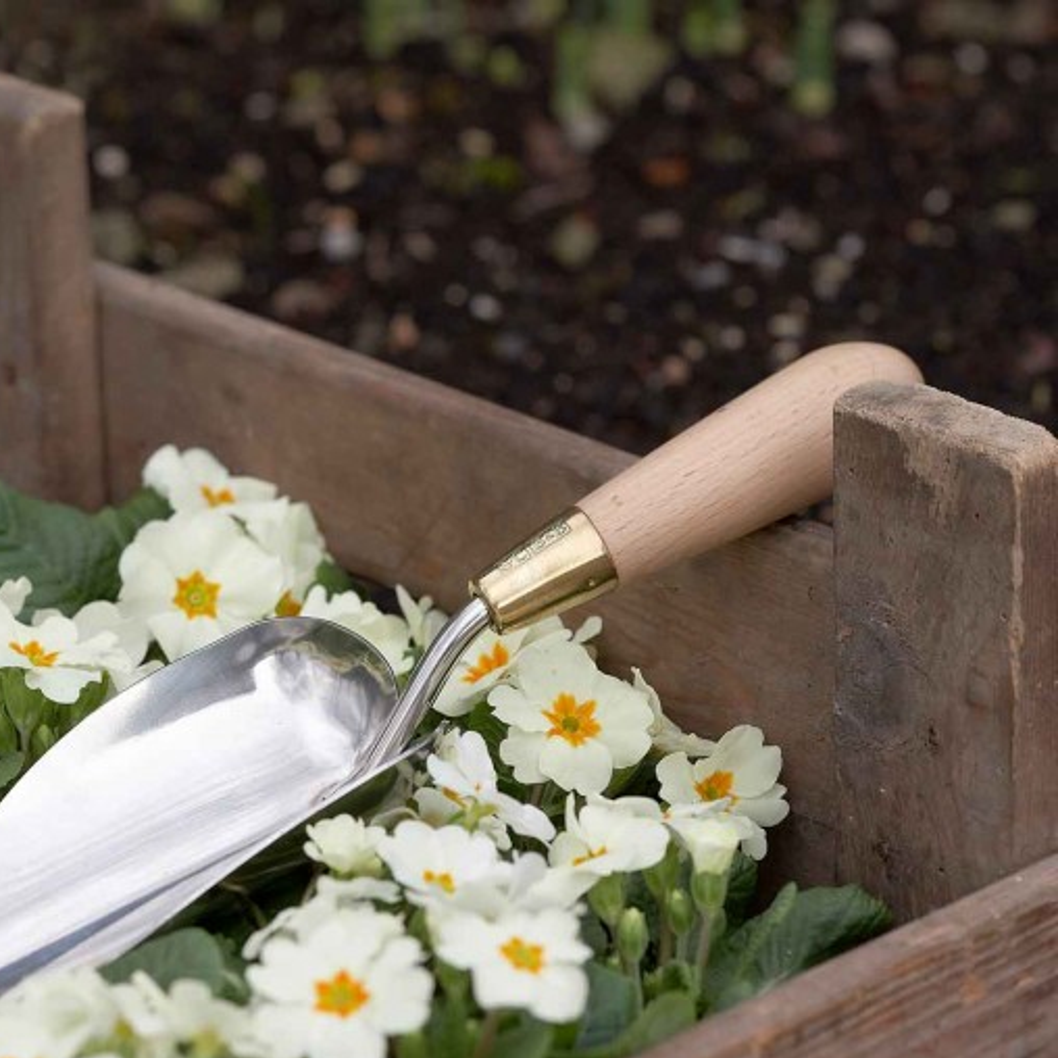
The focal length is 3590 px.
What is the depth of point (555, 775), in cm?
88.2
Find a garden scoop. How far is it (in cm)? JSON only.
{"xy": [338, 702], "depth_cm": 92.0}
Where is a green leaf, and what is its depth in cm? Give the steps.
Location: (790, 940)
Edge pixels: (704, 984), (875, 898)
Apparent size = √((875 - 704)² + (984 - 898)²) = 191 px
Physical size ≈ 4.5 cm
Depth = focal length × physical size / apparent size = 3590 × 4.5 / 191 = 84.6 cm
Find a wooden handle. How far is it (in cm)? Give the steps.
Location: (736, 461)
Edge pixels: (611, 552), (898, 353)
Apparent size = √((898 - 611)² + (552 - 353)²) = 349 px
Physical size ≈ 8.6 cm
Depth = focal length × physical size / apparent size = 3590 × 8.6 / 349 = 88.5 cm
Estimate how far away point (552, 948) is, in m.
0.778
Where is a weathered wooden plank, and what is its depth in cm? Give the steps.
Location: (473, 509)
Edge pixels: (105, 315), (829, 702)
Apparent size = √((829 - 105)² + (702 - 315)²) = 821 px
Physical size ≈ 22.7 cm
Depth = focal length × physical size / apparent size = 3590 × 22.7 / 821 = 99.3 cm
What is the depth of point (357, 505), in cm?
102.3
